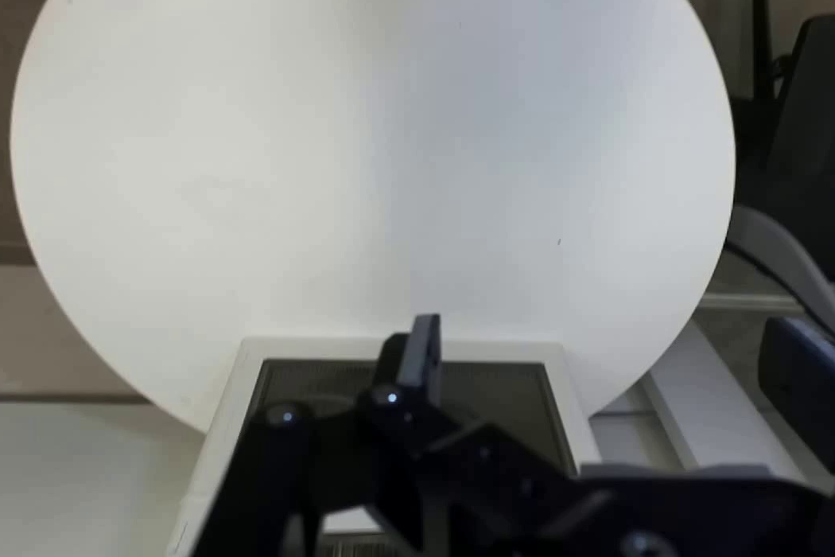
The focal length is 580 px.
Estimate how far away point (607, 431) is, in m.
1.07
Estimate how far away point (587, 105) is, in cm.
71.0
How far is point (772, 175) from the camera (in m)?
1.42
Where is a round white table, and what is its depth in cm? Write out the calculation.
Location: (375, 158)
Opposite edges: (19, 206), (730, 206)
Span in pixels = 730 − 19 = 711 px
Actual span ≈ 91.1 cm
Distance from the camera = focal length × actual span ÷ span in pixels = 580 × 91.1 ÷ 711 = 74.3 cm
